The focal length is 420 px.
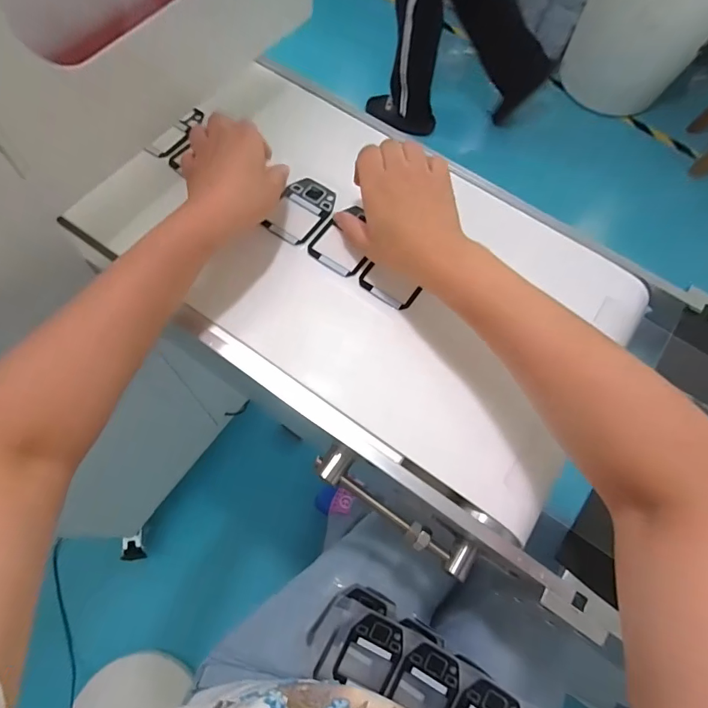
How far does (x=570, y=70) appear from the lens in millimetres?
1799

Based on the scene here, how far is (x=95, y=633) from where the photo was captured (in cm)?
91.7

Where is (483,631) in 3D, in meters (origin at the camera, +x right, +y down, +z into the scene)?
(0.141, 0.306, 0.455)

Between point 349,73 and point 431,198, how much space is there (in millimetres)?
2292

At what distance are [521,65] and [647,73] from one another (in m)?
0.48

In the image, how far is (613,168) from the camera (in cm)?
197.1

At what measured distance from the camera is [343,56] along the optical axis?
2184 mm

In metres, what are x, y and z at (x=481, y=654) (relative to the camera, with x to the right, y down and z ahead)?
(0.137, 0.326, 0.445)

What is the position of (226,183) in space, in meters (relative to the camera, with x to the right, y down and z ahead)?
(-0.102, -0.134, 0.342)

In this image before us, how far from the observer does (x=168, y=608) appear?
994 millimetres

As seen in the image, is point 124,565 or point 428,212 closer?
point 428,212

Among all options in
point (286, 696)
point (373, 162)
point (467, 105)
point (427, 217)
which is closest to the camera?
point (286, 696)

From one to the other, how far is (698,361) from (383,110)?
1.48 m

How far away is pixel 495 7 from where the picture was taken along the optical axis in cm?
143.6

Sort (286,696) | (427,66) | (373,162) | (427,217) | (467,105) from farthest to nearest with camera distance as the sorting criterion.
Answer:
1. (467,105)
2. (427,66)
3. (373,162)
4. (427,217)
5. (286,696)

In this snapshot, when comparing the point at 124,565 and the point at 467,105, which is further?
the point at 467,105

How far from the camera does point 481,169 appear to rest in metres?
1.80

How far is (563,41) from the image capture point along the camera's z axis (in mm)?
1808

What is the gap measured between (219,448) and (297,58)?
196.0 centimetres

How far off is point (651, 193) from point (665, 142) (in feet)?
0.69

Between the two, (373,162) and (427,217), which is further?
(373,162)

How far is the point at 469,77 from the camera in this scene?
1611mm

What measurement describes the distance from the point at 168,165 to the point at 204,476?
32.48 inches
